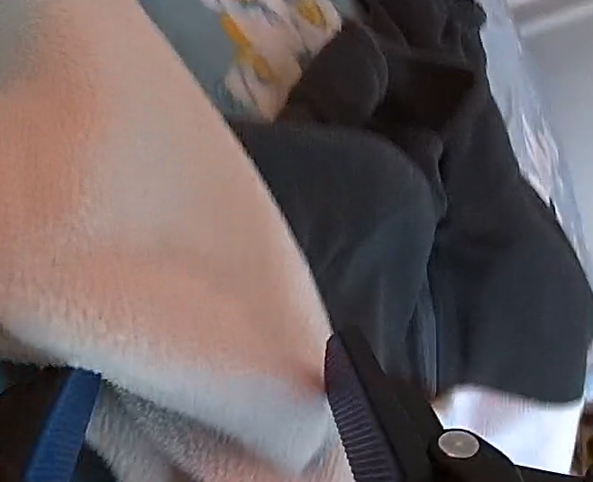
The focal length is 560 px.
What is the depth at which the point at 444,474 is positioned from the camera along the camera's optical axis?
77 mm

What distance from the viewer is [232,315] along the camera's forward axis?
0.365 ft

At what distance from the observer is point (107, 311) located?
0.09 m

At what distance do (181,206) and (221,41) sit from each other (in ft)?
0.44

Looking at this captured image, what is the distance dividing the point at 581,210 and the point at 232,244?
2.60 m

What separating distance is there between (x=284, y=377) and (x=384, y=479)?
38 mm

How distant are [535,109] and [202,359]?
729 millimetres

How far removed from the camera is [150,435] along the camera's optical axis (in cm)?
11.0

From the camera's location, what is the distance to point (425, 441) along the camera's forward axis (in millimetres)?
85

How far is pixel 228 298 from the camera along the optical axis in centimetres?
11.2

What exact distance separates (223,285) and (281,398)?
0.03 m

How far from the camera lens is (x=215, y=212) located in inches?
4.61

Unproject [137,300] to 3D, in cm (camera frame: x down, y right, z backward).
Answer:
(1.1, -2.9, -9.8)

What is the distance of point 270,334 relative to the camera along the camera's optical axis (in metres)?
0.12

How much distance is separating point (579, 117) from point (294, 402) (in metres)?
2.96

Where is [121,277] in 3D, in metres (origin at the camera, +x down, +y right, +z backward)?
(0.007, -0.032, -0.097)

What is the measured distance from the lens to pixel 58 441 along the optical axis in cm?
7.9

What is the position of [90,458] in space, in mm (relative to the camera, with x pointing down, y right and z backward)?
(55, -48, -122)
